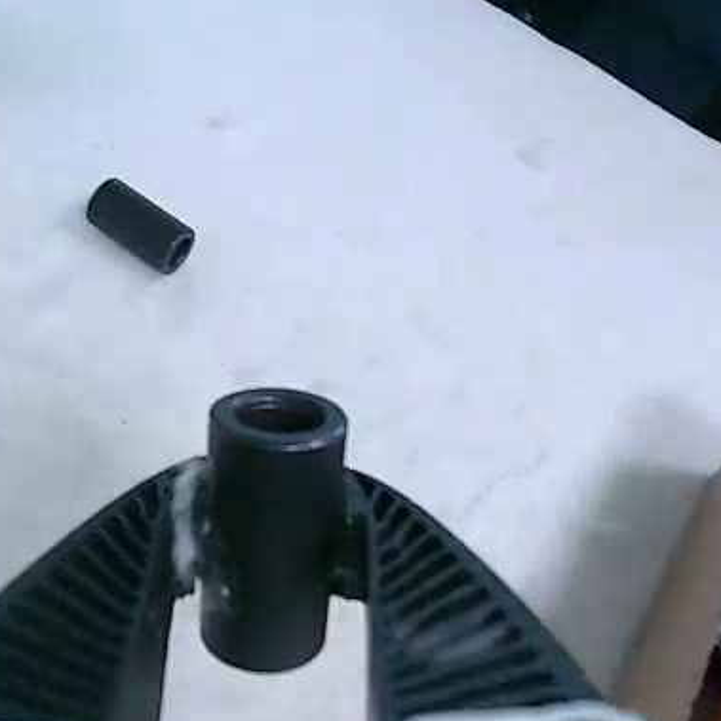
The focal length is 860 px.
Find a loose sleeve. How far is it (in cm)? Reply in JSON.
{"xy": [143, 223], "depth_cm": 28.4}
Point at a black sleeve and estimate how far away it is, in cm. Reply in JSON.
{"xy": [276, 529], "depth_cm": 12.0}
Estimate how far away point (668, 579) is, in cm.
25.8
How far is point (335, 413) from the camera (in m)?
0.129
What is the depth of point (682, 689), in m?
0.197
